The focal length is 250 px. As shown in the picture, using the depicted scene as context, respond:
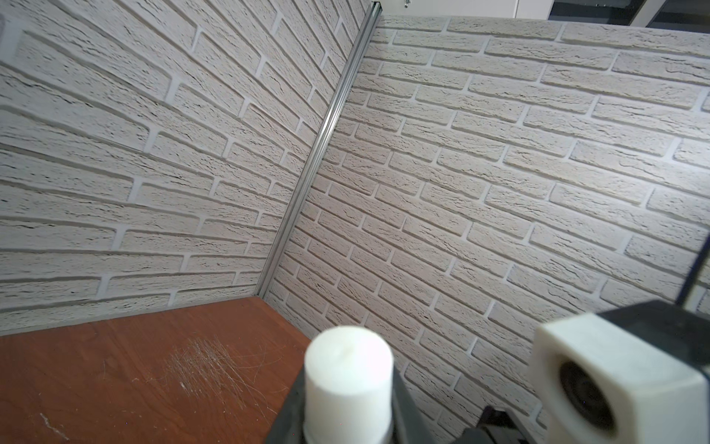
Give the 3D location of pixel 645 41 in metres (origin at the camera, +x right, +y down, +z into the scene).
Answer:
(0.607, -0.363, 0.512)

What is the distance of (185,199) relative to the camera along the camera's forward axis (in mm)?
554

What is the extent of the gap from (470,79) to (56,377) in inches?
37.96

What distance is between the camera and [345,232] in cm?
76.4

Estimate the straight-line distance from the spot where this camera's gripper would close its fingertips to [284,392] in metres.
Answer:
0.499

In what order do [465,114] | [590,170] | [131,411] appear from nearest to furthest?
[131,411]
[590,170]
[465,114]

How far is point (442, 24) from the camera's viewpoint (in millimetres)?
695

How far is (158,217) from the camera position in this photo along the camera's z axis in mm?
520

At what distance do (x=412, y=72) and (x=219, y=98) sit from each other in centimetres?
52.3

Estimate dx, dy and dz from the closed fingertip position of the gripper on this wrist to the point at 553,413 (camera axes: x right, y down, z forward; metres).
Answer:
(0.079, 0.013, 0.000)

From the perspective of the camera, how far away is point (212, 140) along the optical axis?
21.68 inches

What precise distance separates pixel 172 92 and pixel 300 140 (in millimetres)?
353

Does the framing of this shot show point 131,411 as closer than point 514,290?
Yes

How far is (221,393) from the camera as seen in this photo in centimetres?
43.9

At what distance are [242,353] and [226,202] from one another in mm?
344

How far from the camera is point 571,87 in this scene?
0.555 m

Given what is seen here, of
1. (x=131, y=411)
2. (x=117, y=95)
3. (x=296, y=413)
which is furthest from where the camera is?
(x=117, y=95)

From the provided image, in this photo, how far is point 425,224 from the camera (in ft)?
2.187

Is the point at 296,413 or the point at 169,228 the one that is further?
the point at 169,228

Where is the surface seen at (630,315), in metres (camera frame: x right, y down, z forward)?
(0.092, 0.025, 0.081)

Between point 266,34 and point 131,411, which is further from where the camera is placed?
point 266,34

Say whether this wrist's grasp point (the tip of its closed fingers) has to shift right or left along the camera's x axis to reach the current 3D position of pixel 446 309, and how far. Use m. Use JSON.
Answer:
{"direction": "right", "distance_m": 0.248}

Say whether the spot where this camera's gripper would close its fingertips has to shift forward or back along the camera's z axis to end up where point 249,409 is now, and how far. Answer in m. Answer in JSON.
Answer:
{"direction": "forward", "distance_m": 0.341}

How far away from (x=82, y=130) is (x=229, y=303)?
47.1 centimetres

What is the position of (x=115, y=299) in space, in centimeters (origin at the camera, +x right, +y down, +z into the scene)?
(-47.7, 13.0, 50.9)

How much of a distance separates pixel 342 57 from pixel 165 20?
483 mm

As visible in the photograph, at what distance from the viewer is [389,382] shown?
6.5cm
